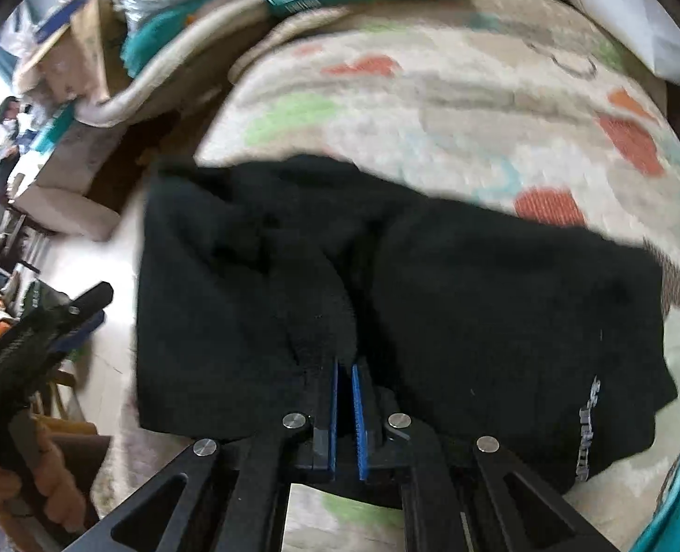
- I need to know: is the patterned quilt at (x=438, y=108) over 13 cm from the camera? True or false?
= True
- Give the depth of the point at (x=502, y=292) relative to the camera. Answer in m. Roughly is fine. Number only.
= 0.13
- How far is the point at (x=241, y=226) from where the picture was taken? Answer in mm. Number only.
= 156
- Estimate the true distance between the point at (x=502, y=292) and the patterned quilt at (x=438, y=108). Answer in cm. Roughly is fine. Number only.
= 19
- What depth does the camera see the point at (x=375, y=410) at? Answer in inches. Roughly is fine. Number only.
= 3
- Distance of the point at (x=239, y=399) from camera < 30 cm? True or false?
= True
